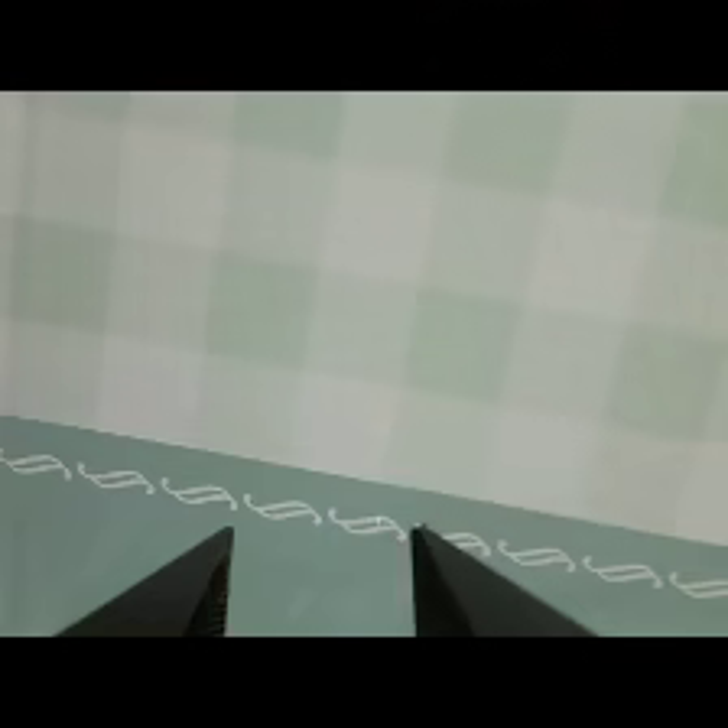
Estimate depth: the spot at pixel (394, 528).
(A) 15 cm
(B) 31 cm
Answer:
B
Checking: how far is the spot at pixel (206, 154) from my camera right now?
(A) 63 cm
(B) 27 cm
(C) 42 cm
(D) 18 cm
Answer:
B
Is the spot at pixel (180, 599) less than 20 cm away from where the picture was taken?
(A) Yes
(B) No
Answer:
A
How far does the camera sit from the spot at pixel (196, 407)?
(A) 89 cm
(B) 17 cm
(C) 30 cm
(D) 52 cm
Answer:
C
The spot at pixel (671, 264) vs the spot at pixel (30, 531): is the first one nearer the camera?
(A) No
(B) Yes
Answer:
B
depth of the spot at pixel (112, 391)
(A) 57 cm
(B) 109 cm
(C) 30 cm
Answer:
C
